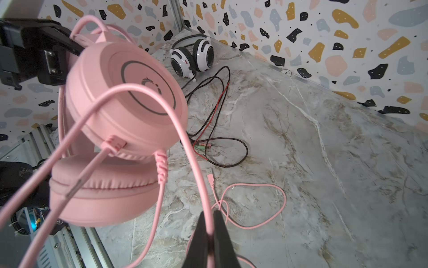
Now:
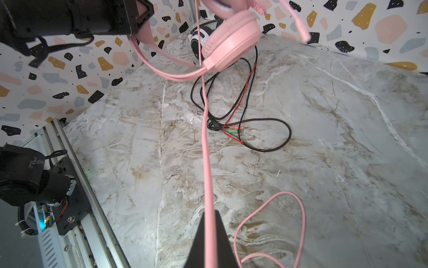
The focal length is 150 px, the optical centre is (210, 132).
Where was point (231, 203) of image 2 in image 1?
[194, 210]
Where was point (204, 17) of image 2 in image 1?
[188, 26]
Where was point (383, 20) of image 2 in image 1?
[330, 57]
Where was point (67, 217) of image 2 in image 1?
[56, 220]
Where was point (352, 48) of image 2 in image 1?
[310, 75]
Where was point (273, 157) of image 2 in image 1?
[231, 172]
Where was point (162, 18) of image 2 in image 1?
[146, 28]
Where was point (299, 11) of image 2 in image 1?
[267, 37]
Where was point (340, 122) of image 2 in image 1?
[288, 144]
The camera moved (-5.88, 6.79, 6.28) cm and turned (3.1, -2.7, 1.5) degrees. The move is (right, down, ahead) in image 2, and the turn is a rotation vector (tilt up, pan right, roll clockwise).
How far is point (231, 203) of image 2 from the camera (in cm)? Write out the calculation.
Match in image 1: (194, 210)
Lens distortion: small, but non-square pixels can throw off triangulation
Depth ~ 29.7 cm
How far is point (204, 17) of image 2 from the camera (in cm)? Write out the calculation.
Match in image 1: (188, 26)
Lens distortion: small, but non-square pixels can throw off triangulation
Depth ~ 73.1 cm
